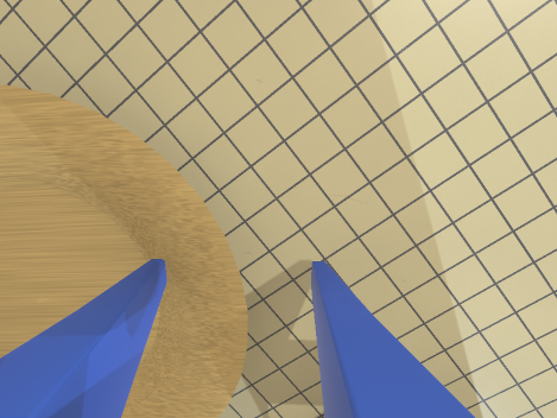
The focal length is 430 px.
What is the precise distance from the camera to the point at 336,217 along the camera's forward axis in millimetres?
133

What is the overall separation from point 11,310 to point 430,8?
0.538 feet

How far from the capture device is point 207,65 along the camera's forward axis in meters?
0.12

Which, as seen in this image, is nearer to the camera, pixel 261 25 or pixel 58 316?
pixel 261 25

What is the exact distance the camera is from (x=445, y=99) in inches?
4.73

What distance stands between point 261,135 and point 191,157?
2.3cm

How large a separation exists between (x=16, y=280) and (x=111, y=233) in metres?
0.04

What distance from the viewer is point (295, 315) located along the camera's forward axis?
145 millimetres

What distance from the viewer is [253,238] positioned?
0.449ft

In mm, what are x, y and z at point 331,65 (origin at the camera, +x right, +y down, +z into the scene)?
(15, -40, 119)

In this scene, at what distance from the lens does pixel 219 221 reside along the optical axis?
5.34 inches

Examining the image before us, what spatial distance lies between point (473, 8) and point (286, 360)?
0.12 meters

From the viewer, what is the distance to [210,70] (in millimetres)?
121

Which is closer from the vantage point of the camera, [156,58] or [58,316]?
[156,58]

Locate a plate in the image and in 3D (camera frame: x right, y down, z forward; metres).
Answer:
(42,245), at (-0.078, 0.012, 0.138)

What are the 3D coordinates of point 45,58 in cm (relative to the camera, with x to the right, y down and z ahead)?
(-6.8, -4.4, 12.2)

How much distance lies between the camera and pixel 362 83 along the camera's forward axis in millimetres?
120
